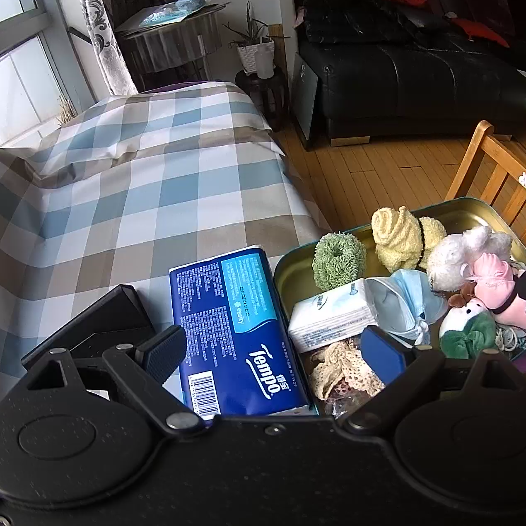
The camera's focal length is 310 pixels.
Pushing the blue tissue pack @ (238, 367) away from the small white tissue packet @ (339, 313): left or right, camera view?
Left.
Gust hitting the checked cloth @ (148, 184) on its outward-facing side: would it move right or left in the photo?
Right.
